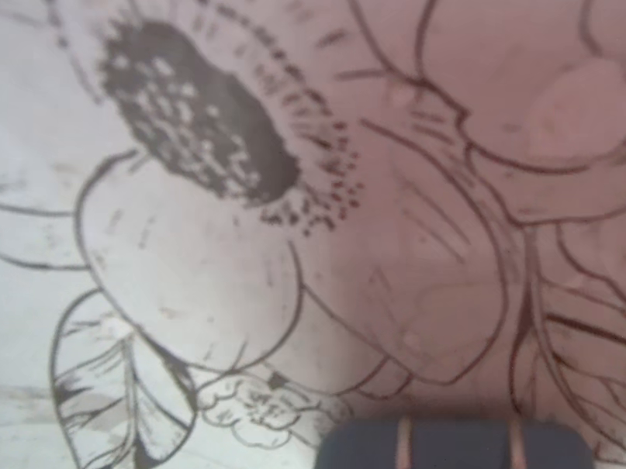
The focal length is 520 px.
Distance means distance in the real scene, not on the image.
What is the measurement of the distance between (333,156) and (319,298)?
22mm

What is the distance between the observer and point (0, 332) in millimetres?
92

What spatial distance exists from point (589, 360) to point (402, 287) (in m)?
0.03

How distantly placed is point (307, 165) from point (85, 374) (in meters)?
0.05

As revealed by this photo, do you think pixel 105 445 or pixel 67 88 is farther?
pixel 105 445

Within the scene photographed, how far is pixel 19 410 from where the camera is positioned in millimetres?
104

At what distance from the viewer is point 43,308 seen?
0.285ft

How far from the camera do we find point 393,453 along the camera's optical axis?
0.08 meters

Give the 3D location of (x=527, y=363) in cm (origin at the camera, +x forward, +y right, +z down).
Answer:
(7.6, 3.3, 1.9)

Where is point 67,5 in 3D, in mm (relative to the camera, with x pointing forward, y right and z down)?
(59, -22, -21)

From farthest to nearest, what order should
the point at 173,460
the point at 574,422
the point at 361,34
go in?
the point at 173,460, the point at 574,422, the point at 361,34

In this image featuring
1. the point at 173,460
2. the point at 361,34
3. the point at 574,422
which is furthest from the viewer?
the point at 173,460

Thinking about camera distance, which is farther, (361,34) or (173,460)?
(173,460)

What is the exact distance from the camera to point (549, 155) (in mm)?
55

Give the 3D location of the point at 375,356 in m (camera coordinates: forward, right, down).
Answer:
(0.081, 0.010, 0.017)

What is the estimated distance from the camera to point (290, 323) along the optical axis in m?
0.08

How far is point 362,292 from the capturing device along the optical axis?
0.07 meters

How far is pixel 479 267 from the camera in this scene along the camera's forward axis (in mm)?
67

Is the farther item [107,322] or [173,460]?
[173,460]

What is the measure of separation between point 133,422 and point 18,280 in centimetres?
3.1

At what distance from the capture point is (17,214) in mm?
77

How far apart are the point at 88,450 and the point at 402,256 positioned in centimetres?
7.2

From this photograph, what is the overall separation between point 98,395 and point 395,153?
0.07 m
